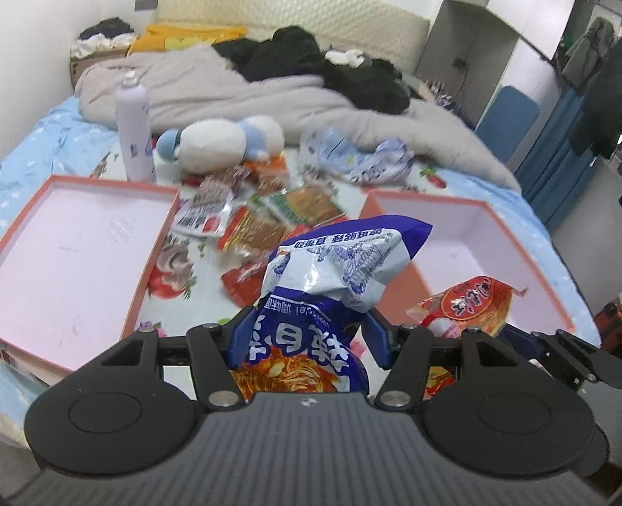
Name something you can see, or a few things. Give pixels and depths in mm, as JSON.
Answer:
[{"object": "blue-white snack bag", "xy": [329, 280], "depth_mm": 131}]

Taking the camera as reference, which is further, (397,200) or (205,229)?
(397,200)

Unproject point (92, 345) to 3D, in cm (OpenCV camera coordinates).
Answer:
(-27.9, 12.9, 27.8)

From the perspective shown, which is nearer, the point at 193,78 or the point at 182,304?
the point at 182,304

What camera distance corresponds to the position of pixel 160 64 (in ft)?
2.67

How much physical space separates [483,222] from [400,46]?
1709mm

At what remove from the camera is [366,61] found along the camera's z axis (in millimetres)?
1339

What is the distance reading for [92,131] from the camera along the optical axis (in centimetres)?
57.8

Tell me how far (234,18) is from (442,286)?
72.86 inches

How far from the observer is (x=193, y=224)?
452 millimetres

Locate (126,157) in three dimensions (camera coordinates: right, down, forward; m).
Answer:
(-0.319, -0.151, 0.413)

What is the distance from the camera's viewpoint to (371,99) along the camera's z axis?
826mm

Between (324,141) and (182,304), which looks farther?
(324,141)

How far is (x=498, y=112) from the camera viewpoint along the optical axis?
4.889 feet

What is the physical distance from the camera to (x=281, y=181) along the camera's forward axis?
549 millimetres

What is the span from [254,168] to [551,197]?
238.7 cm

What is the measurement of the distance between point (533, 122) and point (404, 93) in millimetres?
1056

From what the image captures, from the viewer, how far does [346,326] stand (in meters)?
0.13
